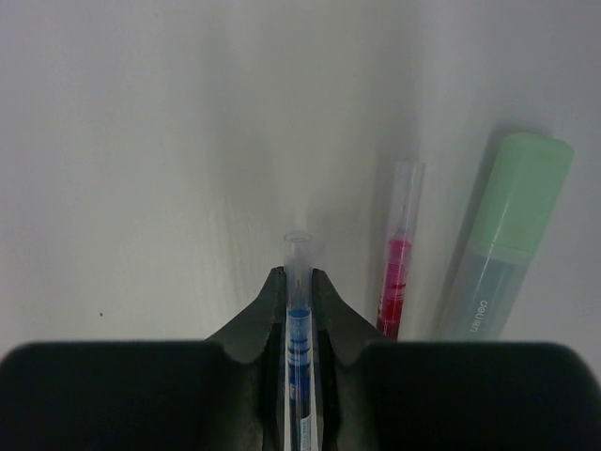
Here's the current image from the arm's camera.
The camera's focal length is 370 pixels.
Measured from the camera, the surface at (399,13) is 135 millimeters away.
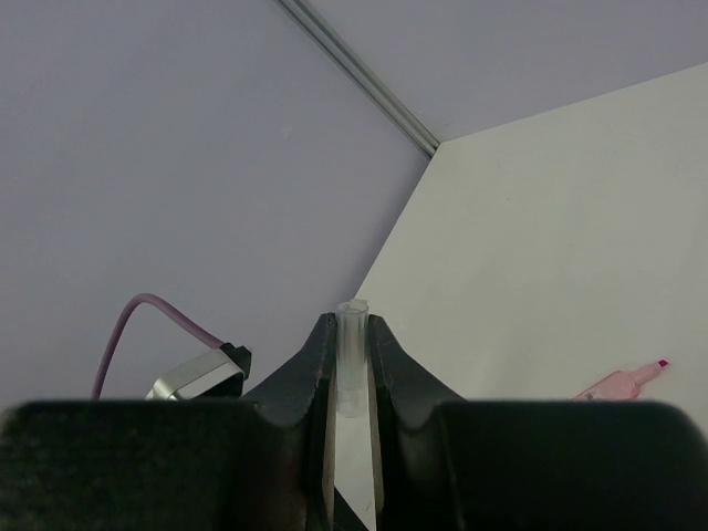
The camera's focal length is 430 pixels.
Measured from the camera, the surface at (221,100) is 716 millimeters away.
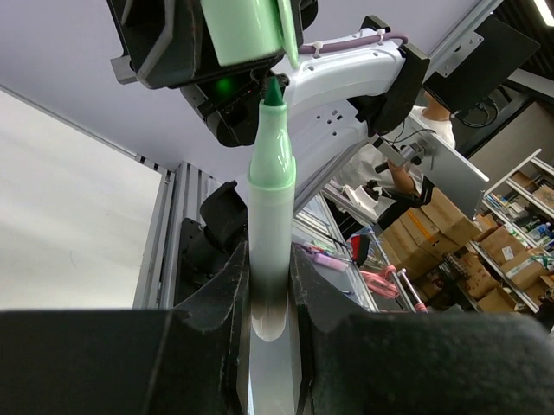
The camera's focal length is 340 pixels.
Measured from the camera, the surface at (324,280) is 102 millimeters away.
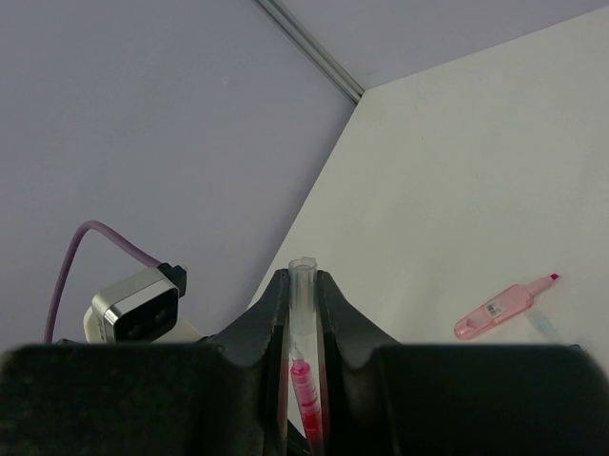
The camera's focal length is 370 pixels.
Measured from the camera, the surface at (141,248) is 684 millimeters away.
